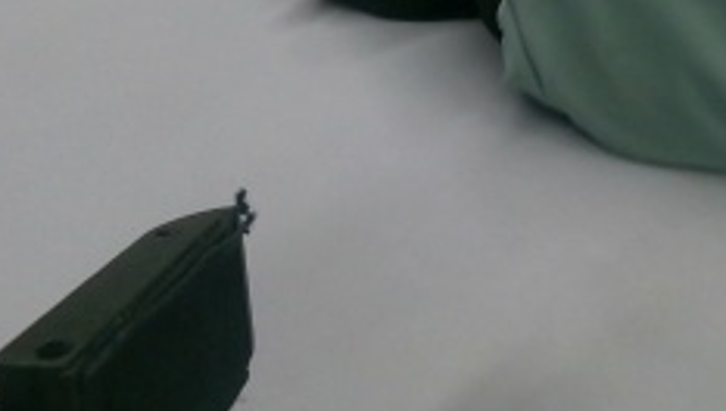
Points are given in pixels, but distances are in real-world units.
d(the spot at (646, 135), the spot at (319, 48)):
11.3 cm
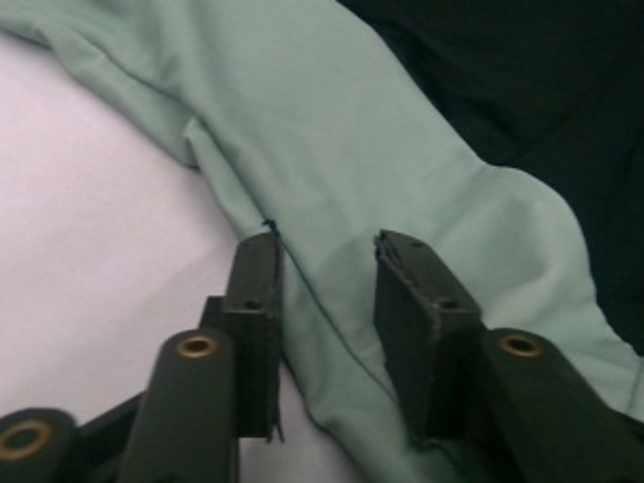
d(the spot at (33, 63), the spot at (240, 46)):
7.1 cm
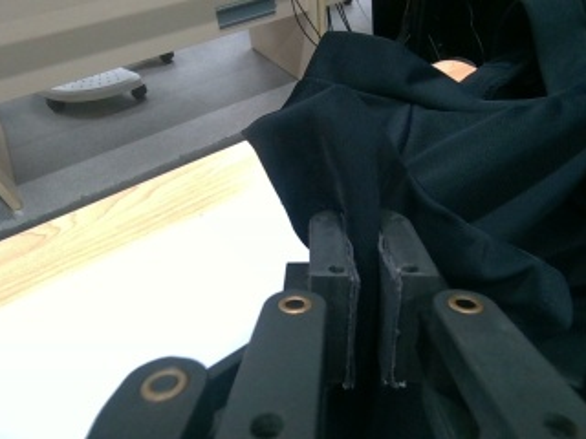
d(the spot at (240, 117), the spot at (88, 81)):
62.4 cm
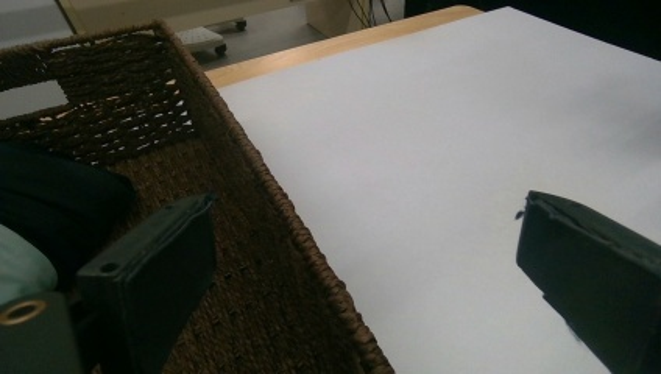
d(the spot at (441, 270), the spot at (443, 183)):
9.2 cm
